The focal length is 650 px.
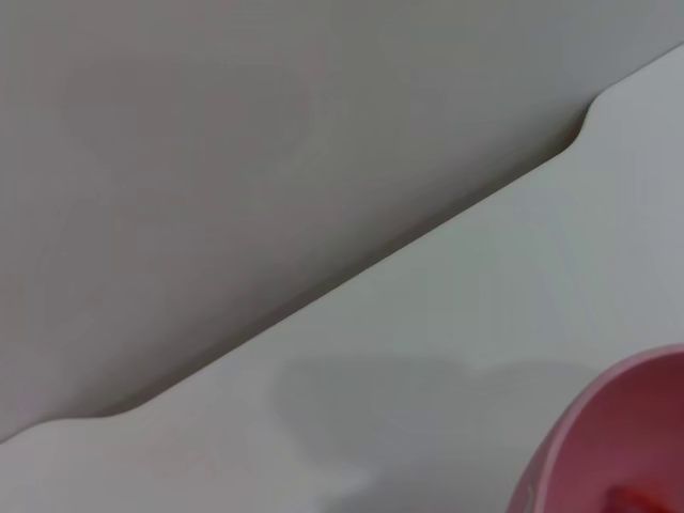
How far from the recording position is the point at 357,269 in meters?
0.423

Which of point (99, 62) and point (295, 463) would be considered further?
point (295, 463)

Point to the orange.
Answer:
(641, 500)

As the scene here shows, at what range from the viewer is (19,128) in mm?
231

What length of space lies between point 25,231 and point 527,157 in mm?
318

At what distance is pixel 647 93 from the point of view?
43.7 centimetres

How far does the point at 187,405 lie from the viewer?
13.78 inches

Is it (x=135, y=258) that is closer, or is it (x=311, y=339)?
(x=135, y=258)

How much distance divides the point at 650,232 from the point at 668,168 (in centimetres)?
5.2

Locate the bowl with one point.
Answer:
(630, 426)

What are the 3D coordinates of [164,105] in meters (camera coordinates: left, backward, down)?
(0.067, -0.257, -0.061)

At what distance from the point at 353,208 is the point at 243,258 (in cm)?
7.0

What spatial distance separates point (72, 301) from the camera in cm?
30.5

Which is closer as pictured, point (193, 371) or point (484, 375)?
point (484, 375)

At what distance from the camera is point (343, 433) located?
0.330 m

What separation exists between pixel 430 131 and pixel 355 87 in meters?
0.073

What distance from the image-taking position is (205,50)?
0.820ft

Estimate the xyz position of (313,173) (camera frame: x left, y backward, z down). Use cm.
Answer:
(1.1, -33.5, -4.4)

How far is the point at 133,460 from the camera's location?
337 mm
